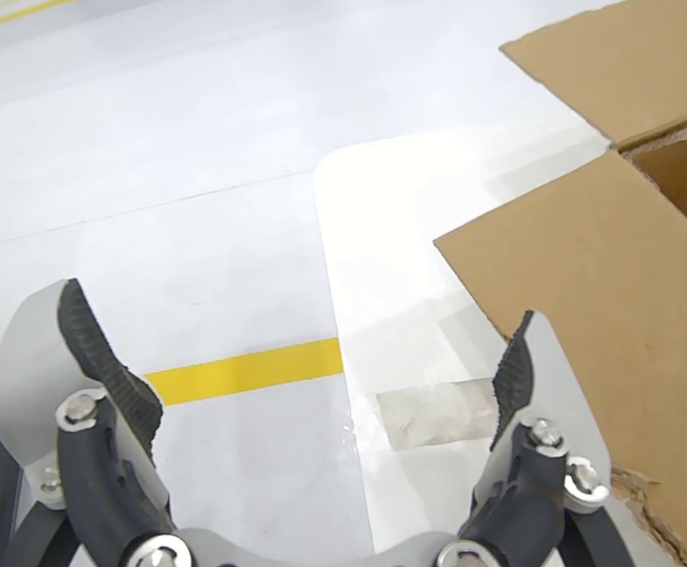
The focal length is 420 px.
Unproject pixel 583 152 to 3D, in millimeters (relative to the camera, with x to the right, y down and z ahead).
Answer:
(260, -142, 471)

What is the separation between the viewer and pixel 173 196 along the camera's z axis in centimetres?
137.1

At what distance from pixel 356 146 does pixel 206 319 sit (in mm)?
787

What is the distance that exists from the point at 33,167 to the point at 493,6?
197.4 centimetres

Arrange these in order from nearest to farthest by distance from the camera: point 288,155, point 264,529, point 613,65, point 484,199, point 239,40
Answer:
point 613,65, point 484,199, point 264,529, point 288,155, point 239,40

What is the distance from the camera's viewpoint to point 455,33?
1.712 metres

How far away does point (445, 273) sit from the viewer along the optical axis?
406 mm

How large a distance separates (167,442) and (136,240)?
657 mm

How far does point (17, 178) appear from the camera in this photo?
148.8 cm

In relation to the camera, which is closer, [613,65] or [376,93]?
[613,65]

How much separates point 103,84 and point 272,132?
2.967 ft

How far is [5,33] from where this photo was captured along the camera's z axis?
6.913 feet

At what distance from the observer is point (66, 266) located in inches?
49.47

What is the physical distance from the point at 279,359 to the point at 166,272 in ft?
1.502

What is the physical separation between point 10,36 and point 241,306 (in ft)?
7.542

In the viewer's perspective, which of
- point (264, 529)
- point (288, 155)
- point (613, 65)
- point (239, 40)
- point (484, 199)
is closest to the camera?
point (613, 65)

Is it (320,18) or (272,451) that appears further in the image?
(320,18)

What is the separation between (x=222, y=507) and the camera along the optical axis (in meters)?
0.891

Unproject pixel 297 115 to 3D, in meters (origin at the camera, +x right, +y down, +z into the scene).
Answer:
(-0.169, -0.610, 1.530)

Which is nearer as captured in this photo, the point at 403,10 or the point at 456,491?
the point at 456,491

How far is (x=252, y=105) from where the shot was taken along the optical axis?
1.583 meters

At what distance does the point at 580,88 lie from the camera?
0.909ft

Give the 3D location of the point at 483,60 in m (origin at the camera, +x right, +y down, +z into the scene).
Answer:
(0.523, -0.833, 1.610)
